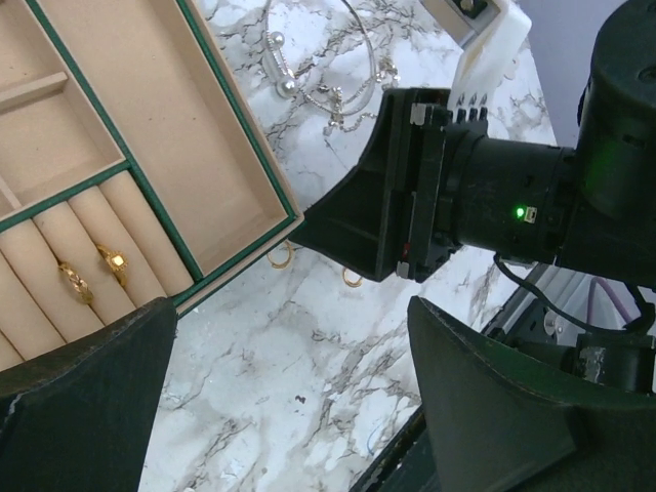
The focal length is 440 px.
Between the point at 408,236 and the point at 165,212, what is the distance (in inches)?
4.86

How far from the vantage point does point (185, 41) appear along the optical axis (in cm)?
22.6

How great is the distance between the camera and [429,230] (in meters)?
0.219

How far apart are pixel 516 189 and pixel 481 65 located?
0.194 ft

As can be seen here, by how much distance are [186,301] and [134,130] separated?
0.089 m

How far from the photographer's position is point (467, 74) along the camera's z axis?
0.205 m

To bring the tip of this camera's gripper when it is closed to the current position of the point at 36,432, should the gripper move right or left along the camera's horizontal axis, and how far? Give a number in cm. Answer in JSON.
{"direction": "left", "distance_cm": 3.5}

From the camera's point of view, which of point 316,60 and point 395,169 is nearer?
point 395,169

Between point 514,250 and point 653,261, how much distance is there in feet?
0.176

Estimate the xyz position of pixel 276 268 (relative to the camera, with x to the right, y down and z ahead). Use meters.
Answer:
(-0.037, 0.016, 0.315)

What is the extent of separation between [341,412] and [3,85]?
0.976 feet

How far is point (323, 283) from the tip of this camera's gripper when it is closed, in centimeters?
19.4

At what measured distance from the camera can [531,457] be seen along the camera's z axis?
6.9cm

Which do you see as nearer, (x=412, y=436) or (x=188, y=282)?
(x=188, y=282)

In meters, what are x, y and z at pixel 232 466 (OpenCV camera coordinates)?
(-0.063, 0.144, 0.284)

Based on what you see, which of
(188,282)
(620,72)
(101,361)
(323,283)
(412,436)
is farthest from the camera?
(412,436)

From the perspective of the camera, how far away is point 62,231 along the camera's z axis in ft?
0.591

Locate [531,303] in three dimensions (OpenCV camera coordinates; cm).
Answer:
(24.5, 7.0, 54.0)

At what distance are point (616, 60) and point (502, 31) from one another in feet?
0.274

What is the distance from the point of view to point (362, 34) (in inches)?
15.12

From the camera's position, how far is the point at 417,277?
234 mm

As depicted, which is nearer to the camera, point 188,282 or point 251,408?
point 188,282

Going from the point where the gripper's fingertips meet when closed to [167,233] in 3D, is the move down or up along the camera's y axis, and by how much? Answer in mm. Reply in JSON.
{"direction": "up", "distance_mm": 27}

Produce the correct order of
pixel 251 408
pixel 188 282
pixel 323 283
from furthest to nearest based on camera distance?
pixel 323 283 → pixel 251 408 → pixel 188 282

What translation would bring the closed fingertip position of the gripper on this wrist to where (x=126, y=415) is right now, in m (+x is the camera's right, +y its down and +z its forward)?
(-0.037, 0.021, -0.043)

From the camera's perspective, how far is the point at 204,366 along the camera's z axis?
27.6 centimetres

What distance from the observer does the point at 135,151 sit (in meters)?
0.216
